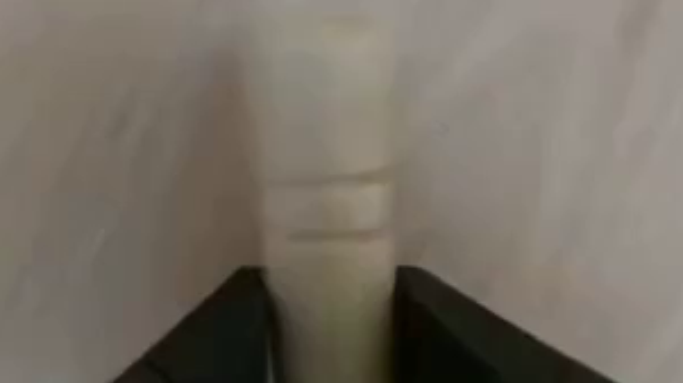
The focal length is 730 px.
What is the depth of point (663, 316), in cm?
12.0
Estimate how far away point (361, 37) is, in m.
0.097
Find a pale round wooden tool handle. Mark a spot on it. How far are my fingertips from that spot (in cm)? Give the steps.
Where the fingertips would meet: at (324, 295), depth ≈ 10.9 cm
Pale round wooden tool handle: at (323, 62), depth ≈ 9.6 cm
Forward = object depth - fingertip depth = 9.6 - 10.9 = -1.3 cm
Right of the fingertips ≈ -0.1 cm
Down from the fingertips ≈ -3.3 cm
Total distance = √(forward² + right² + down²) = √((-1.3)² + (-0.1)² + (-3.3)²) = 3.5 cm
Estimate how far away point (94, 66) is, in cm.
10.9
